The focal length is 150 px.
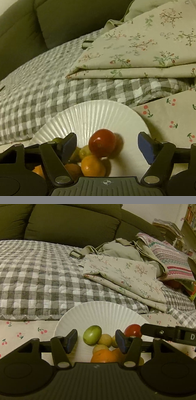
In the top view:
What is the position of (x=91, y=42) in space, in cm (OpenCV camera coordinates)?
(-2.4, -17.2, 45.5)

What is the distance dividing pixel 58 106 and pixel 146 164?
0.209 m

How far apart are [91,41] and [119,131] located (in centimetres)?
34.4

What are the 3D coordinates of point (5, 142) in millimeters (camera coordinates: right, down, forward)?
(-254, 119, 348)

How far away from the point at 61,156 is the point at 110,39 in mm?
349

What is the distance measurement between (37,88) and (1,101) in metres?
0.175

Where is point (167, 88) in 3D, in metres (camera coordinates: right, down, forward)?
(0.103, -0.014, 0.207)

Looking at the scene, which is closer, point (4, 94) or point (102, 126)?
point (102, 126)

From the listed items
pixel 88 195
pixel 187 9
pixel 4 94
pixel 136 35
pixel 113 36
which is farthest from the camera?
pixel 4 94

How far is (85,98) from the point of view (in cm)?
27.4

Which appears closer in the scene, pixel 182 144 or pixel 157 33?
pixel 182 144

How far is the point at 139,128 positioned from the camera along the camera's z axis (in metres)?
0.174

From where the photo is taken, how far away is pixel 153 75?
22.9cm

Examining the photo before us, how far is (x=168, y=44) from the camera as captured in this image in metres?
0.256

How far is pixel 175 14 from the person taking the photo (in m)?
0.271

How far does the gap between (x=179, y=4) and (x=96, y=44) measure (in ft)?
0.760

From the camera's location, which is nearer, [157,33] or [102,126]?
[102,126]

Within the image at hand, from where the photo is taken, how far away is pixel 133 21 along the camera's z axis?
1.161 feet

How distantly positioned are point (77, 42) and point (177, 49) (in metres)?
0.467

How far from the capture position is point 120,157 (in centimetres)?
17.7

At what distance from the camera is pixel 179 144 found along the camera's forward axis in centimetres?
16.3

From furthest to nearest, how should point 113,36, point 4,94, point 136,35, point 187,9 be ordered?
1. point 4,94
2. point 113,36
3. point 136,35
4. point 187,9

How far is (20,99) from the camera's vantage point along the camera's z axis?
1.177ft
